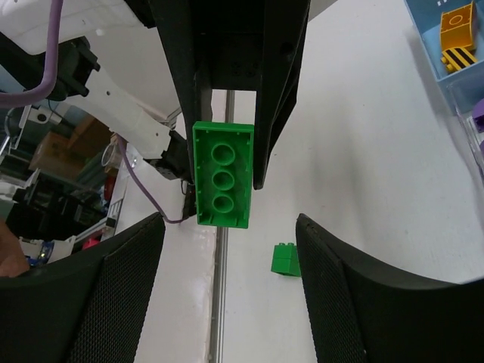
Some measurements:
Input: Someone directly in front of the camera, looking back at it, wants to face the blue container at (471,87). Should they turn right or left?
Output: left
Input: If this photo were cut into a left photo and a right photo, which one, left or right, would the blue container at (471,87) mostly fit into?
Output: right
